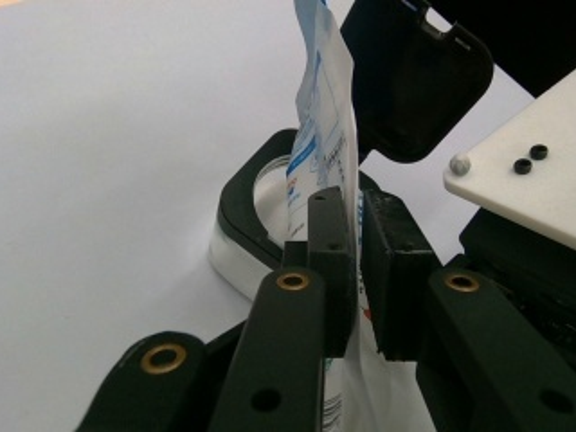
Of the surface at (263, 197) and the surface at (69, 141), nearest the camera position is the surface at (263, 197).
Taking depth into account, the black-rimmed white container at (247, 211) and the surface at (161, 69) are 18.9 cm apart.
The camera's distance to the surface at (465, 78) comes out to 17.3 cm.
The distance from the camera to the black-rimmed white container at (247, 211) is 18.8 cm.
